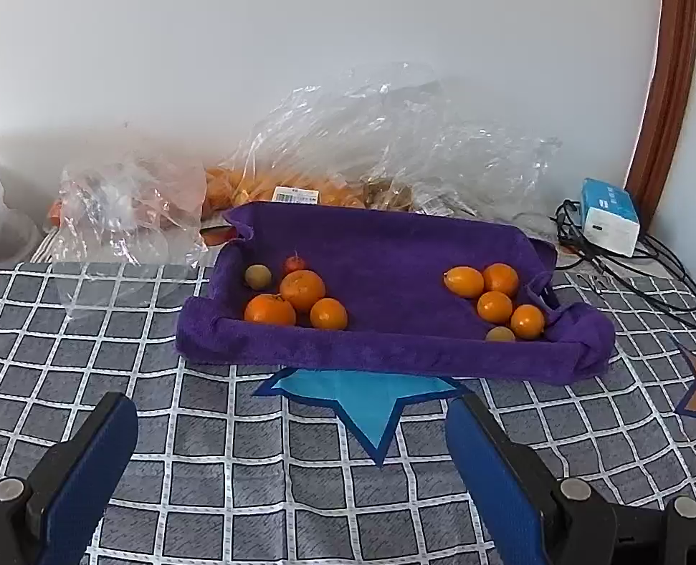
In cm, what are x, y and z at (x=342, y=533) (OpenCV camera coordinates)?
(0.1, 15.8, 24.6)

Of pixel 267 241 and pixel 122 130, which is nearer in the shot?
pixel 267 241

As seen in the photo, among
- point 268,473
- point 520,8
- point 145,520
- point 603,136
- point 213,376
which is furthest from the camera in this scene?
point 603,136

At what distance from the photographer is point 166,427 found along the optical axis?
0.287 metres

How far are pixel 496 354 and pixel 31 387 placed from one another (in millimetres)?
393

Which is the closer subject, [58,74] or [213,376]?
[213,376]

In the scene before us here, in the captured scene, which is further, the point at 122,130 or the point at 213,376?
the point at 122,130

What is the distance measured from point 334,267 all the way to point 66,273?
0.939 ft

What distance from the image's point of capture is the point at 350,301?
42.2 centimetres

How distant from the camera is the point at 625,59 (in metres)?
0.569

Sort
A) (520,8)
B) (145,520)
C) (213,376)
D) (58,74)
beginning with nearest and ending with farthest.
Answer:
(145,520) → (213,376) → (58,74) → (520,8)

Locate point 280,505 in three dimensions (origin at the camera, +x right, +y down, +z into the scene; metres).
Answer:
(-0.039, 0.141, 0.252)

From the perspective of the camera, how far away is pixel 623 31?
1.769 ft

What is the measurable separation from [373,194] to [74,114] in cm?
44.6

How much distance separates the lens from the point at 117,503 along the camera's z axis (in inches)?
9.22

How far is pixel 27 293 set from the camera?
0.366 metres

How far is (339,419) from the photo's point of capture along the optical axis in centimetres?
32.3

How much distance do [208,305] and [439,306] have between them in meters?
0.221

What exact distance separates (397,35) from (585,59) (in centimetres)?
32.2

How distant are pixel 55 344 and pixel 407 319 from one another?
12.96 inches

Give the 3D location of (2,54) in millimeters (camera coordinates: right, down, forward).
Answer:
(-492, -340, 430)

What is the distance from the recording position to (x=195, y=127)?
0.561 m

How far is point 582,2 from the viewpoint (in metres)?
0.511
